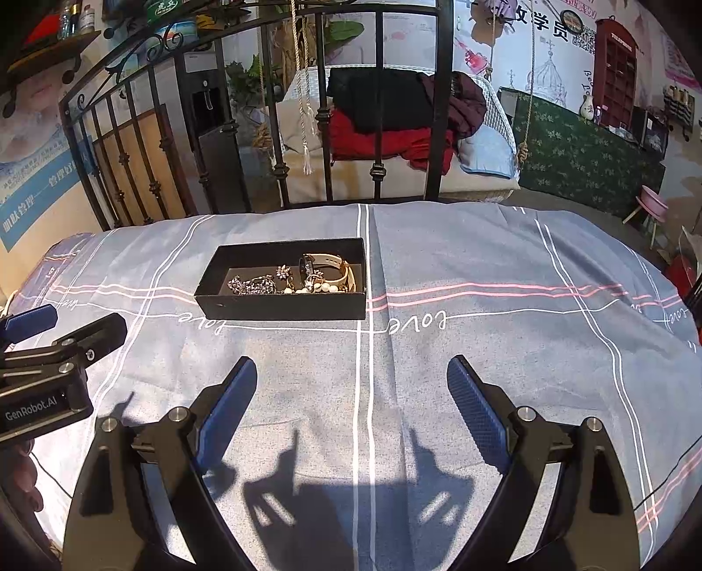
Out of point (x=460, y=389) and point (x=492, y=266), which is closer in?
point (x=460, y=389)
Which of the beige strap at (x=342, y=268) and point (x=308, y=405) is at the greater distance from the camera?
beige strap at (x=342, y=268)
point (x=239, y=387) further from lens than point (x=408, y=278)
Return a boolean.
False
Looking at this photo, is point (x=401, y=211) or point (x=257, y=186) farther from where the picture was taken?
point (x=257, y=186)
Can you measure point (x=308, y=405) to the beige strap at (x=342, y=268), in cm?
17.3
